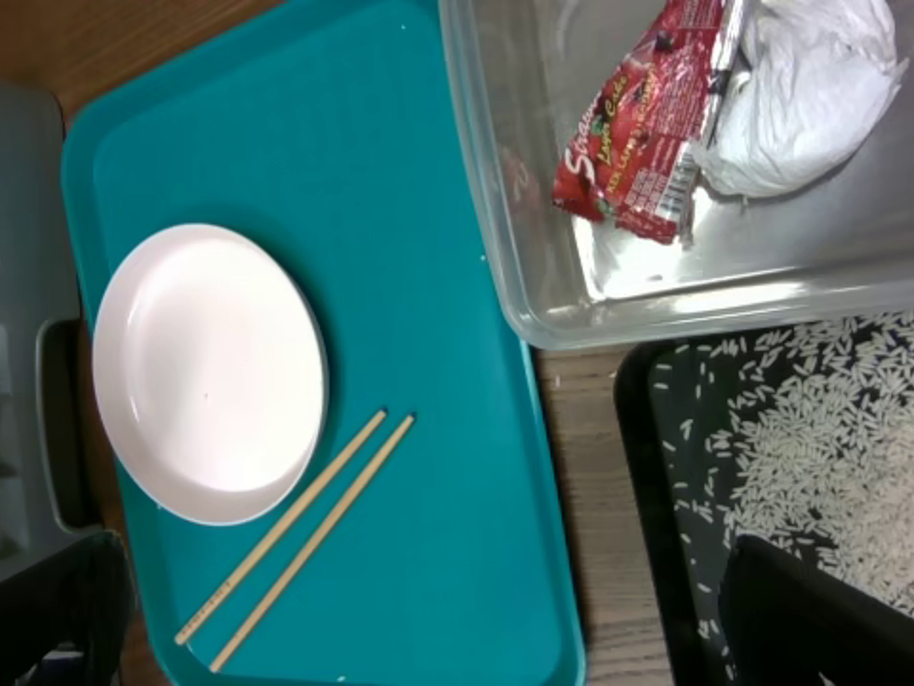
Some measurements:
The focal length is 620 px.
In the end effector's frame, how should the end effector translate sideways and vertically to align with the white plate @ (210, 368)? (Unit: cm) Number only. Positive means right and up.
-14.1, -11.4
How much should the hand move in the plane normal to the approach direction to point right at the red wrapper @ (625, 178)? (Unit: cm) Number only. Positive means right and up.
8.8, 2.3
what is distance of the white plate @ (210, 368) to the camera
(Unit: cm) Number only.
40.4
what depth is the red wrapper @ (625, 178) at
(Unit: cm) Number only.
27.2
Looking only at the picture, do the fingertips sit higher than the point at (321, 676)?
yes
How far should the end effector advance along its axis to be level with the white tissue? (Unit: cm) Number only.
16.8
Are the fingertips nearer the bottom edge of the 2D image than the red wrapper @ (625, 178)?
yes
